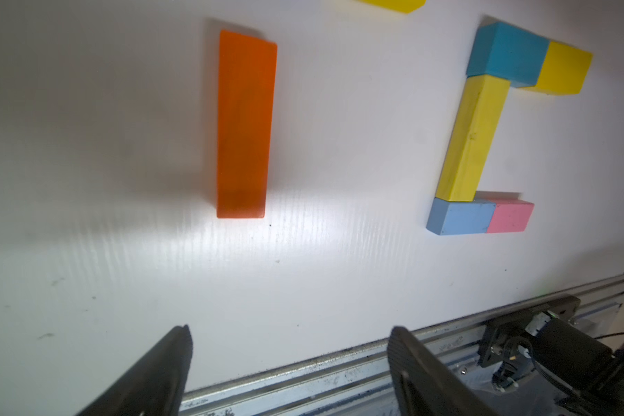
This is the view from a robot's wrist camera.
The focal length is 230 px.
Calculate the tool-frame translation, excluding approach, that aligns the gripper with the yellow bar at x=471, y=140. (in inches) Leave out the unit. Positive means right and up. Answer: 5.5, 2.0
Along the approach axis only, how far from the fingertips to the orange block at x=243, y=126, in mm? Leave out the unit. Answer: 68
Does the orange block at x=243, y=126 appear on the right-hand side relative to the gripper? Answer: No
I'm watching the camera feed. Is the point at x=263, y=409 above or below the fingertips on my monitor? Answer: Below
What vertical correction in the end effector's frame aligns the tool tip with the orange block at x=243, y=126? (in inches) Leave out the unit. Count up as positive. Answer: 2.7
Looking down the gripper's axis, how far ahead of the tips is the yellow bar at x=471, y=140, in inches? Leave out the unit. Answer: 4.6
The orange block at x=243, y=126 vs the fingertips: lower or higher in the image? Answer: Higher
